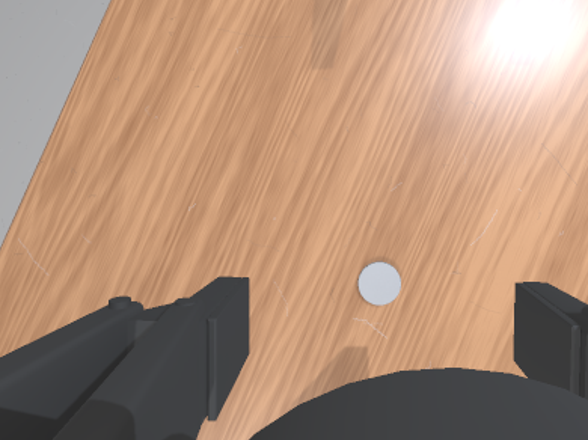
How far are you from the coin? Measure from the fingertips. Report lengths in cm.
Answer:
About 7.8 centimetres
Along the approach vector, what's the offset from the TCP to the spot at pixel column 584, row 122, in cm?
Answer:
About 8.5 centimetres
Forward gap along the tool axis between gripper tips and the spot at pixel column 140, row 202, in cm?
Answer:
About 7.8 centimetres
